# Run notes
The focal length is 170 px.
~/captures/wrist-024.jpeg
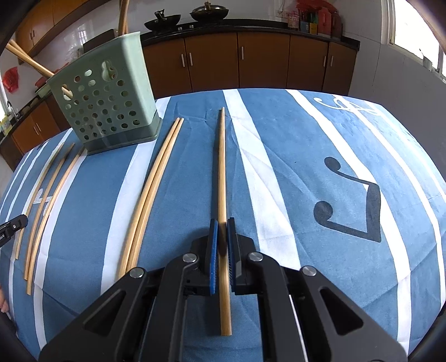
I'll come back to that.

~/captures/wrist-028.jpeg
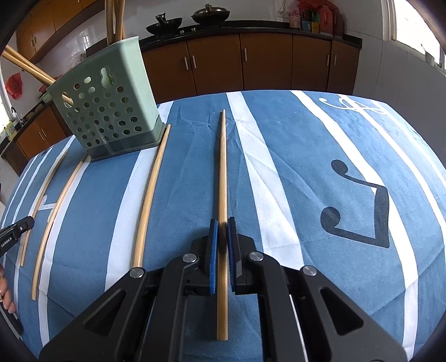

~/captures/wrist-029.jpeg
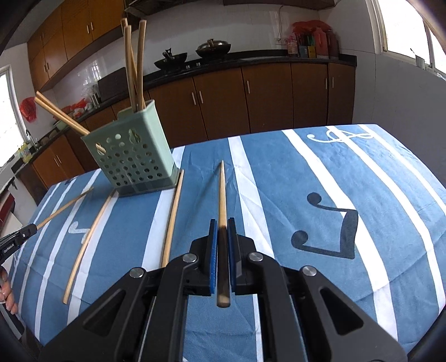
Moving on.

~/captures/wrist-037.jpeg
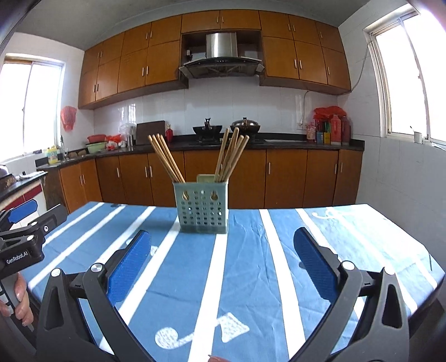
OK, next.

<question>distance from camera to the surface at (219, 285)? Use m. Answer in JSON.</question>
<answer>{"answer_m": 0.261}</answer>
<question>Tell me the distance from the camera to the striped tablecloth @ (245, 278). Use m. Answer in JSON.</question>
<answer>{"answer_m": 0.273}</answer>
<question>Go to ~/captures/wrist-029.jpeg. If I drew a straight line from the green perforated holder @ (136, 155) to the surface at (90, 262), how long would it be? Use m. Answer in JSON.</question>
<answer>{"answer_m": 0.183}</answer>
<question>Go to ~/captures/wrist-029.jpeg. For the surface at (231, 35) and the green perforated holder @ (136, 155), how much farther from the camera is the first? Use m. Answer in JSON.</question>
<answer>{"answer_m": 1.029}</answer>
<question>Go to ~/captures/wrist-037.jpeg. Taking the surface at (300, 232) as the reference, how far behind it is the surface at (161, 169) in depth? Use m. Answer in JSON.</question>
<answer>{"answer_m": 1.454}</answer>
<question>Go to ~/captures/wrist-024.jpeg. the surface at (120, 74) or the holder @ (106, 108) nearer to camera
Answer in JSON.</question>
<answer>{"answer": "surface at (120, 74)"}</answer>
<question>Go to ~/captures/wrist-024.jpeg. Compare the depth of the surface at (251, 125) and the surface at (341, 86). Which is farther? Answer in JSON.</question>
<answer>{"answer": "surface at (341, 86)"}</answer>
